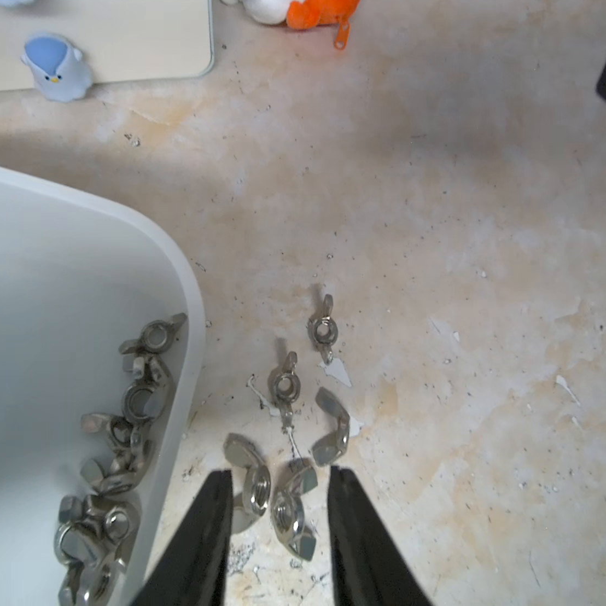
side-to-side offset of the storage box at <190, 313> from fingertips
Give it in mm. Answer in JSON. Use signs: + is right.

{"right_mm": -38}

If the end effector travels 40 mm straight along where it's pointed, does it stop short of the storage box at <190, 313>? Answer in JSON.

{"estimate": true}

